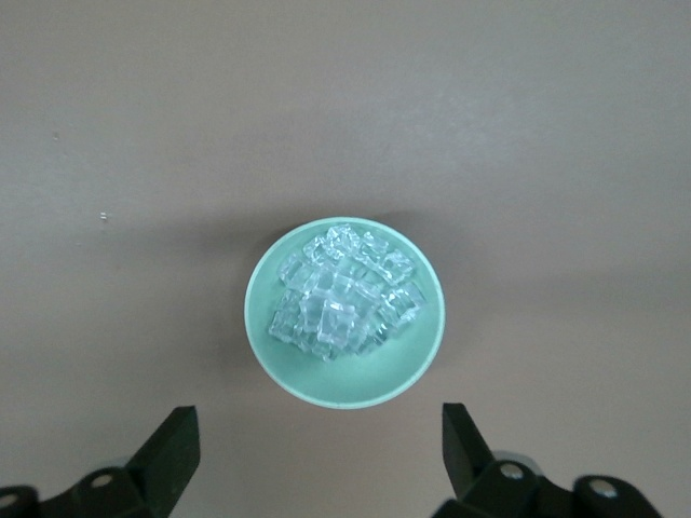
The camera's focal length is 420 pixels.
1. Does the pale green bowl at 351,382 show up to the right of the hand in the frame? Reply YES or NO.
YES.
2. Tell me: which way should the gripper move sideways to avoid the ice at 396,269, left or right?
left
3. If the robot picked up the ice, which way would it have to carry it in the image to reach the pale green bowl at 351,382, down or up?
down
